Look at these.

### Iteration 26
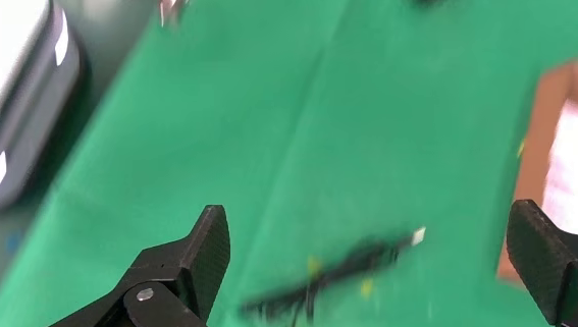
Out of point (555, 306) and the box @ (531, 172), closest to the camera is point (555, 306).
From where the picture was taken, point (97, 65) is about 39.2 cm away.
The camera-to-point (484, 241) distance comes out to 44.5 cm.
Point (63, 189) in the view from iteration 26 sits 37.0 cm from the camera.

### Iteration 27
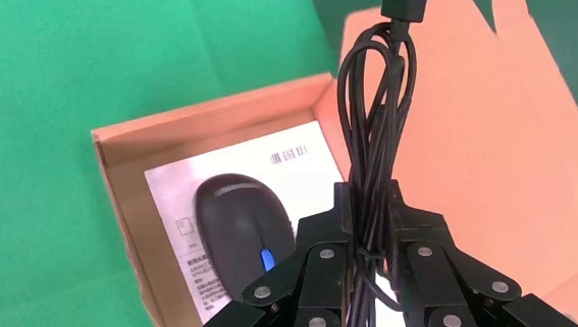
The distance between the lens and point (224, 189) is 33.4 cm.
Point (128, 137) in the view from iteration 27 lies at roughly 31.3 cm from the camera.

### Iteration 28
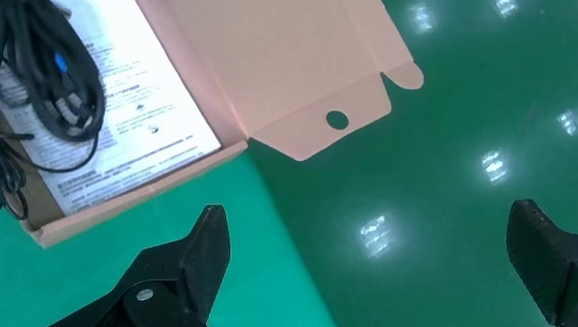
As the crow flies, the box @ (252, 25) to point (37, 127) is 21.3 cm.
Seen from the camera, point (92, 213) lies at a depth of 35.9 cm.

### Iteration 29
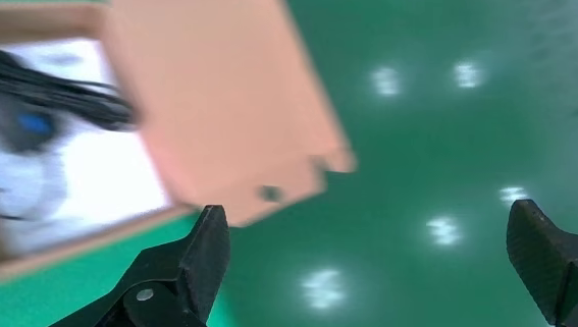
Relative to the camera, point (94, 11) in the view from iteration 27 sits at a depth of 39.5 cm.
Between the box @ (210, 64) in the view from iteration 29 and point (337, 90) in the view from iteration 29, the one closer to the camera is the box @ (210, 64) in the view from iteration 29.
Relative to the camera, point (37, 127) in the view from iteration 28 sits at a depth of 39.3 cm.
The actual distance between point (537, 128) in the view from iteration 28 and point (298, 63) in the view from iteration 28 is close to 43.8 cm.
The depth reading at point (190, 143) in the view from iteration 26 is 39.8 cm.
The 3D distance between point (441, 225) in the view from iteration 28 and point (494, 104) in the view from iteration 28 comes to 22.8 cm.
